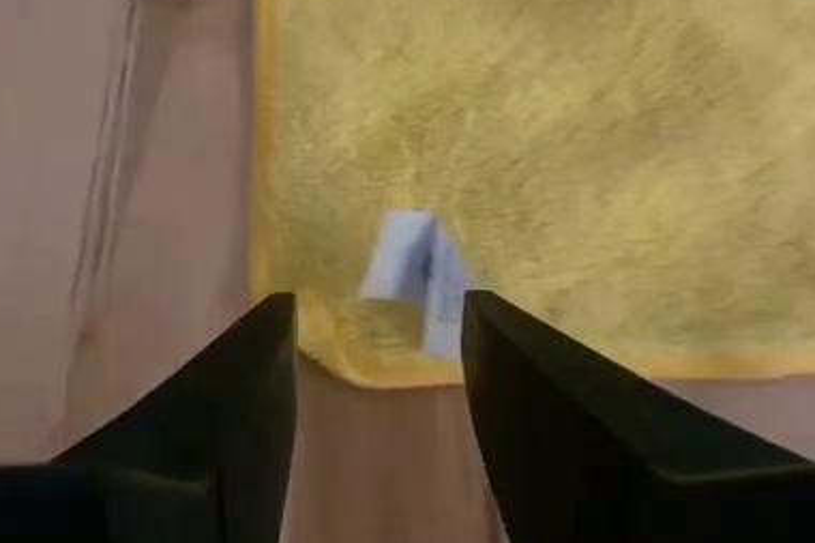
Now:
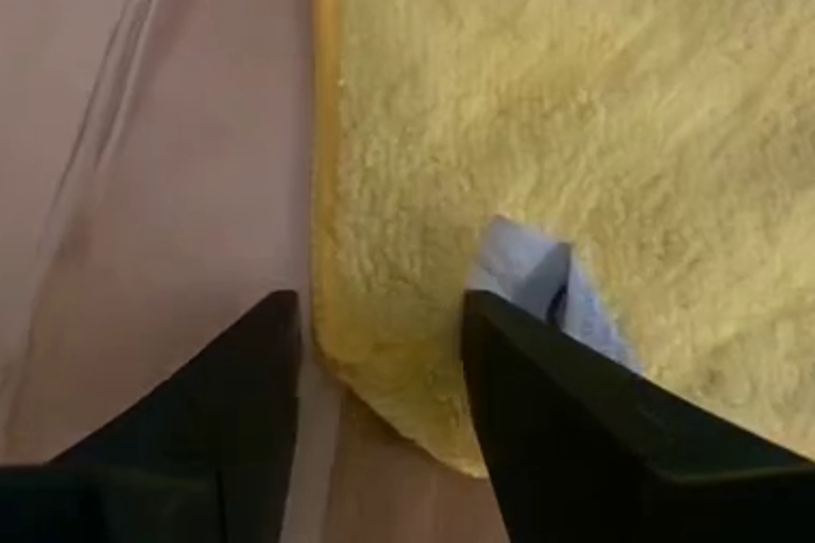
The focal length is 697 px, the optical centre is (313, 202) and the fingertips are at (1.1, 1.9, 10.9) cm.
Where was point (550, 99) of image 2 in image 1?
[431, 106]
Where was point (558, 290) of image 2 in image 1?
[428, 251]
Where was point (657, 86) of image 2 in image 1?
[520, 90]
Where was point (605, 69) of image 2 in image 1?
[478, 80]
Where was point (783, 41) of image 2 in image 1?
[633, 43]
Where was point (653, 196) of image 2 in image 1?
[511, 176]
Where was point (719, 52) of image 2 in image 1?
[576, 57]
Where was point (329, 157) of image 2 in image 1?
[262, 162]
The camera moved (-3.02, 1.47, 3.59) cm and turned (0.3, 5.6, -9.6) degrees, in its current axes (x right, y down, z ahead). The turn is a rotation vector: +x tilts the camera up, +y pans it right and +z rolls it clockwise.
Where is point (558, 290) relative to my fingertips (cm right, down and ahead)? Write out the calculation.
Match in image 1: (428, 251)
Lens distortion: small
Without the rotation = (428, 251) rotated by (-0.3, -5.6, 9.6) degrees = (349, 267)
Disparity in x = 349 - 558 = -209 px
Pixels from centre = 349 - 313 = 36 px
Depth = (focal length * move right - pixels from centre * move ahead) / disparity = (697 * (-3.02) - 36 * 3.59) / (-209) = (-2104.94 - 129.24) / (-209) = -2234.18 / (-209) = 10.7 cm
Right of the camera = (x - centre x) * depth / focal length = (558 - 313) * 10.7 / 697 = 3.8 cm
Down from the camera = (y - centre y) * depth / focal length = (290 - 202) * 10.7 / 697 = 1.4 cm
From the fingertips = (right, down, depth) - fingertips = (3.8, 1.4, 10.7) - (1.1, 1.9, 10.9) = (2.7, -0.5, -0.2) cm
Would the fingertips close on that exact spot? maybe
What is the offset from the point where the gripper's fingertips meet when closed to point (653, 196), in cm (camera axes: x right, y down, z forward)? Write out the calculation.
Match in image 1: (511, 176)
Lens distortion: small
Without the rotation = (511, 176) rotated by (-0.3, -5.6, 9.6) degrees = (441, 207)
Disparity in x = 441 - 653 = -212 px
Pixels from centre = 441 - 313 = 128 px
Depth = (focal length * move right - pixels from centre * move ahead) / disparity = (697 * (-3.02) - 128 * 3.59) / (-212) = (-2104.94 - 459.52) / (-212) = -2564.46 / (-212) = 12.1 cm
Right of the camera = (x - centre x) * depth / focal length = (653 - 313) * 12.1 / 697 = 5.9 cm
Down from the camera = (y - centre y) * depth / focal length = (196 - 202) * 12.1 / 697 = -0.1 cm
From the fingertips = (right, down, depth) - fingertips = (5.9, -0.1, 12.1) - (1.1, 1.9, 10.9) = (4.8, -2.0, 1.2) cm
Would the fingertips close on that exact spot? no
